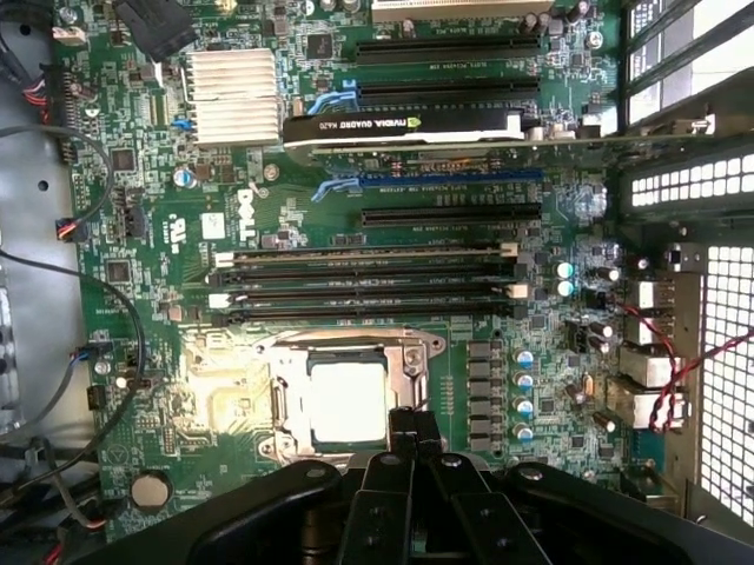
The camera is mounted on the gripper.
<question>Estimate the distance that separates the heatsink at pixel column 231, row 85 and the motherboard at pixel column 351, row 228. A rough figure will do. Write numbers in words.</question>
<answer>Nine centimetres</answer>
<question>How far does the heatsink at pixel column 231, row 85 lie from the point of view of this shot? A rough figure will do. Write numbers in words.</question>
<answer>Twenty-three centimetres</answer>
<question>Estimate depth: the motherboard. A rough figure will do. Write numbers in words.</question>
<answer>Twenty-four centimetres</answer>
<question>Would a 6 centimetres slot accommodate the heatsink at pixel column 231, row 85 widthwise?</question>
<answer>Yes</answer>
